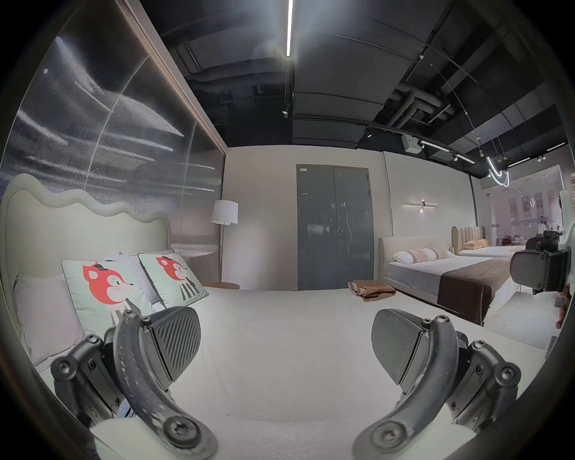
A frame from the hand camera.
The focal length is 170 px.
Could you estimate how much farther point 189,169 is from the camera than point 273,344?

That's about 1.26 meters.

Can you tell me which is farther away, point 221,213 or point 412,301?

Point 221,213 is the farther one.

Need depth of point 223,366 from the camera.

Somewhere near 0.40 meters.

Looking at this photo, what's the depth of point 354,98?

Looks like 1.75 meters.

